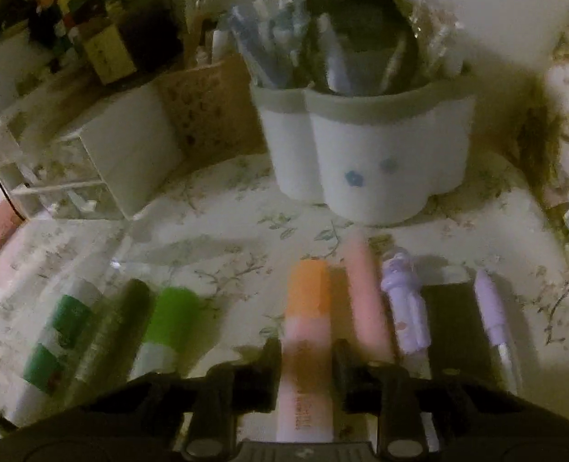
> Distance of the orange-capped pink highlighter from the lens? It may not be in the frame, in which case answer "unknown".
152 mm.
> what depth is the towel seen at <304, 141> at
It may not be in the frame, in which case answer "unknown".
unknown
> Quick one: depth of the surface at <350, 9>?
156 mm.
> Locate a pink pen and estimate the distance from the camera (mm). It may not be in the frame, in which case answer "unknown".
<365, 293>, 170 mm
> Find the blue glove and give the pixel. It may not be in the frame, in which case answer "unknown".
unknown
